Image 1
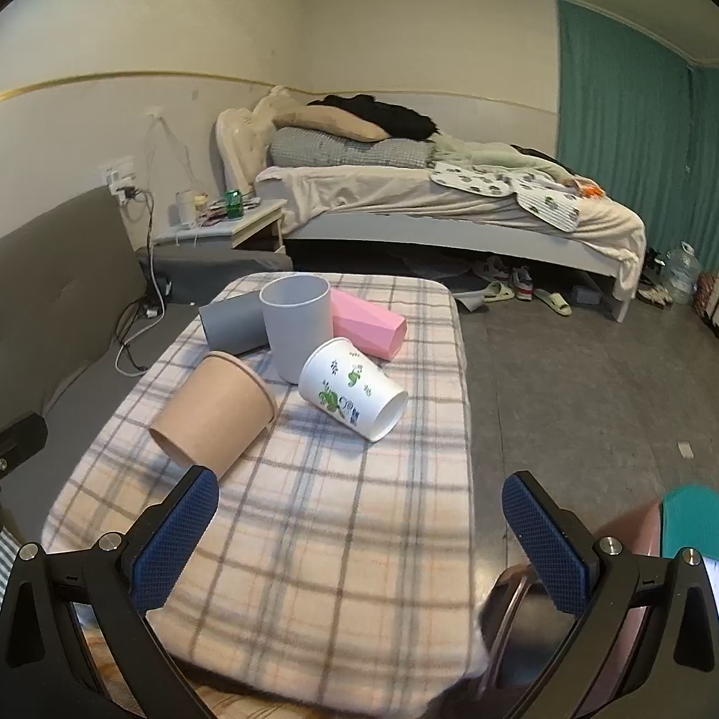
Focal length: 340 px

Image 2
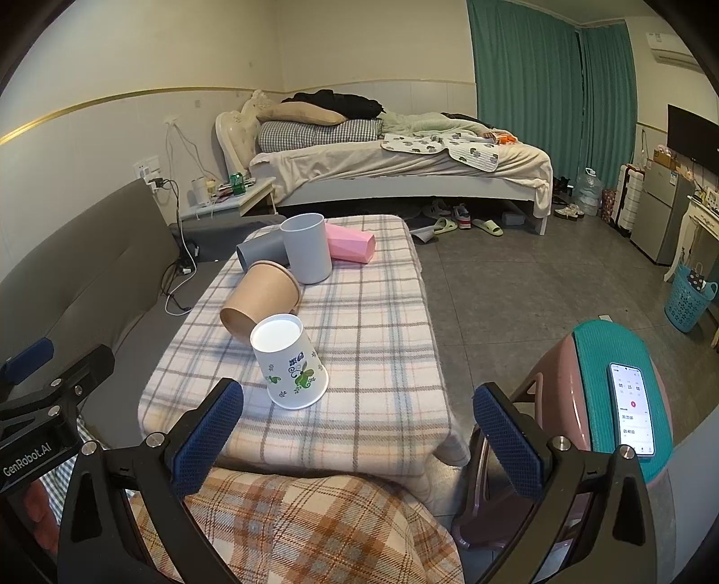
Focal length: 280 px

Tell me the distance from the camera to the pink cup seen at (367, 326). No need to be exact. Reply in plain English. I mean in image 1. Looks like 376 millimetres.
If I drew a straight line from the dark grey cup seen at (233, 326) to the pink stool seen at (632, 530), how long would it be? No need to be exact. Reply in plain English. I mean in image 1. 537 millimetres
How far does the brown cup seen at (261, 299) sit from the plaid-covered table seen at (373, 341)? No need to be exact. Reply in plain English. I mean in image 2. Close to 148 millimetres.
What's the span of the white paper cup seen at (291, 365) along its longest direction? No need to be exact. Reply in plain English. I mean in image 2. 101 millimetres.
